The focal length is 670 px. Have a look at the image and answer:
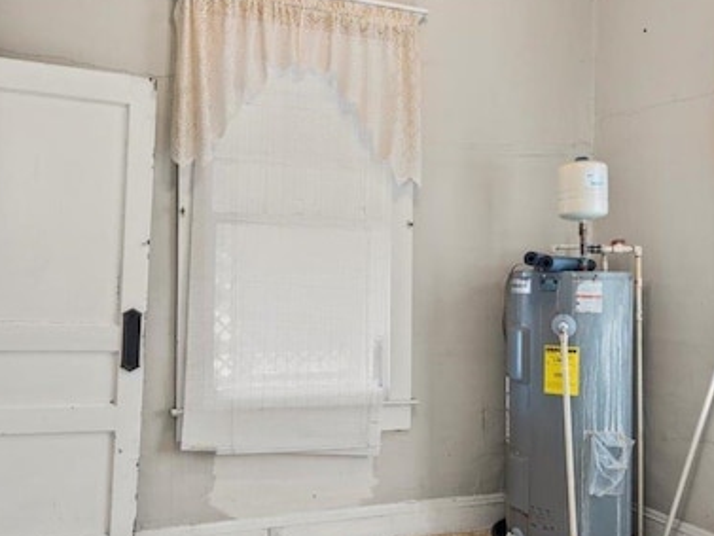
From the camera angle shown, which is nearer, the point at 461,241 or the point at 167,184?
the point at 167,184

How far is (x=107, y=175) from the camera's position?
2.53m

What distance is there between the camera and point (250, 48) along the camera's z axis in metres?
2.77

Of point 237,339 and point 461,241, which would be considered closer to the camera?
point 237,339

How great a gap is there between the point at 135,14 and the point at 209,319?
1.27 m

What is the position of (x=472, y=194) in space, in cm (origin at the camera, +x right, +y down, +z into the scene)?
(55, -36, 330)

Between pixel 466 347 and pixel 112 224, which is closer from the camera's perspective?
pixel 112 224

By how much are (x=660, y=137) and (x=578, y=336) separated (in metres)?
1.07

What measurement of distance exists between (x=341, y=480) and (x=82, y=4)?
7.47ft

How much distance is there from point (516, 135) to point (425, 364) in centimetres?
122

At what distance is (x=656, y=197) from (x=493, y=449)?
1406 mm

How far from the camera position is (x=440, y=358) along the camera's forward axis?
10.6 feet

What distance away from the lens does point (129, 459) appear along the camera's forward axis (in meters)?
2.54

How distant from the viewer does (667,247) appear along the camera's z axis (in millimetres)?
3140

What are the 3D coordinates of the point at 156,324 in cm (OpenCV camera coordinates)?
(-82, 23, 269)

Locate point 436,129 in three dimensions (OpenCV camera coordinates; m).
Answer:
(0.37, -0.65, 3.22)

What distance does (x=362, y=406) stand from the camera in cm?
296

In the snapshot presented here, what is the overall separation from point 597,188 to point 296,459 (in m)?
1.74

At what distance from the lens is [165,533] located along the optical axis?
2679mm

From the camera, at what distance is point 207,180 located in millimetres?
2717

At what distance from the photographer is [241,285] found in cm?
276
